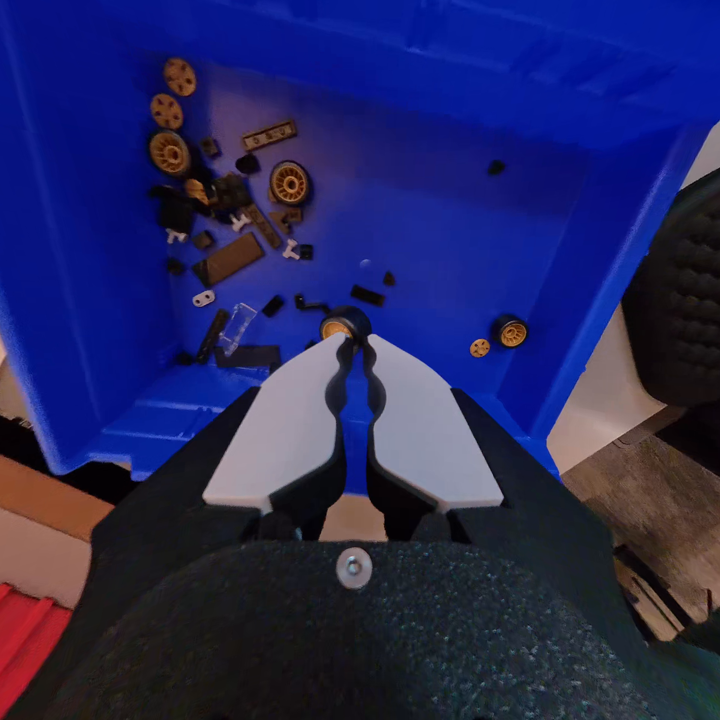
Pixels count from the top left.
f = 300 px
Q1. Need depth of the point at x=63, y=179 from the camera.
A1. Looks like 12.7 cm.

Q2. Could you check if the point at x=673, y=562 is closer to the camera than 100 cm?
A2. No

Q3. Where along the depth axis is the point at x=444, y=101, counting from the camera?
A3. Its depth is about 16.4 cm.

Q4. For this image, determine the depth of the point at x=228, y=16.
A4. Around 12.7 cm.

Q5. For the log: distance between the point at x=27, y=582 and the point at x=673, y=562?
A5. I get 260.6 cm.

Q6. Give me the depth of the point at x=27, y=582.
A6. The camera is 24.1 cm from the point at x=27, y=582.

